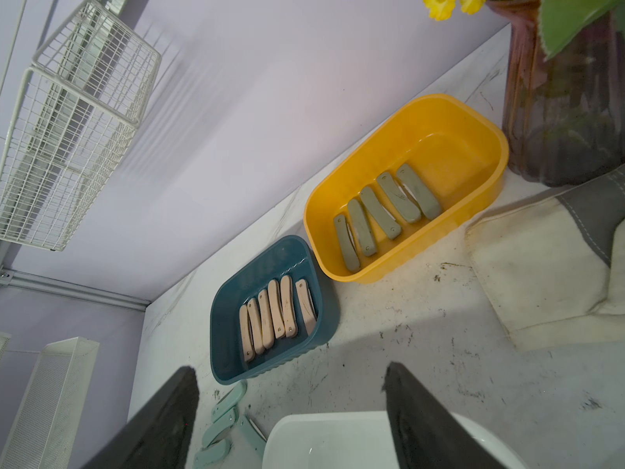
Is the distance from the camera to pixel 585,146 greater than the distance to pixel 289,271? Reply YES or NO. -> NO
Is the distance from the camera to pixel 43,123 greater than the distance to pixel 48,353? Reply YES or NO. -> NO
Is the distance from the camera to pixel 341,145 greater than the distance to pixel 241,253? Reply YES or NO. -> NO
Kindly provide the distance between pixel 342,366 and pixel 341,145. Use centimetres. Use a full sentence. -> The vector from pixel 342,366 to pixel 341,145 has a length of 37.2 centimetres.
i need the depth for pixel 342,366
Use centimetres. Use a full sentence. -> From the viewpoint of this photo, pixel 342,366 is 37.2 centimetres away.
